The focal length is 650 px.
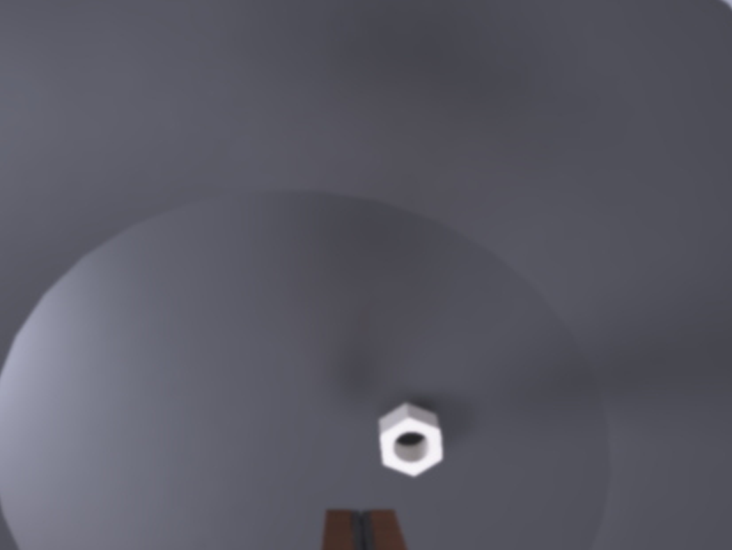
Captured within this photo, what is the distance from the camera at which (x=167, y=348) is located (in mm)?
141

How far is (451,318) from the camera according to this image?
14.0cm

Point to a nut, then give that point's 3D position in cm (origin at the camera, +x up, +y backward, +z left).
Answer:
(413,453), at (-4.1, -14.7, -1.1)

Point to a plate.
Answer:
(279, 249)

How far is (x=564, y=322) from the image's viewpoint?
0.14 meters

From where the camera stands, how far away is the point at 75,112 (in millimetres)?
118

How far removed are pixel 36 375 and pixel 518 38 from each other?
12.1cm

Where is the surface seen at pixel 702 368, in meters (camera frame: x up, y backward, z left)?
(-0.020, -0.139, -0.069)

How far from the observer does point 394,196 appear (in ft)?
0.43

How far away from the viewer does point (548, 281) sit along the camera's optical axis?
0.14 meters

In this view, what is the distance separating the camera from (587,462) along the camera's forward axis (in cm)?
15.3

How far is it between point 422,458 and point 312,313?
0.04 m

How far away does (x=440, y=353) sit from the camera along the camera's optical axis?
0.469ft

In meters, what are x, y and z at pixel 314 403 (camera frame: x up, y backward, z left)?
(-0.029, -0.146, 0.012)
